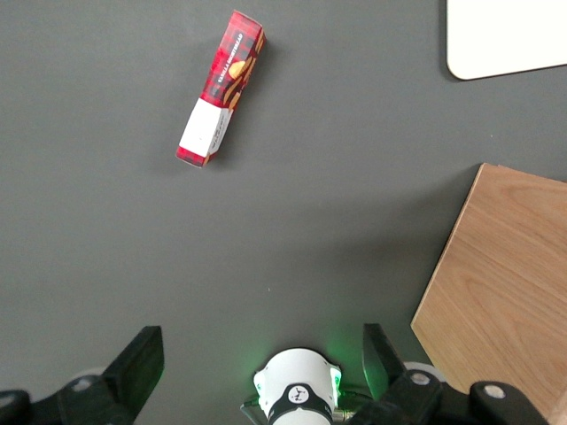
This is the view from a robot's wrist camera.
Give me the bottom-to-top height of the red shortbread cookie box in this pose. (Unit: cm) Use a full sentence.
In this pose, the height of the red shortbread cookie box is 10.4 cm.

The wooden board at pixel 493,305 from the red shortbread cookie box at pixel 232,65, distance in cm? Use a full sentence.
Taking depth into account, the wooden board at pixel 493,305 and the red shortbread cookie box at pixel 232,65 are 50.0 cm apart.

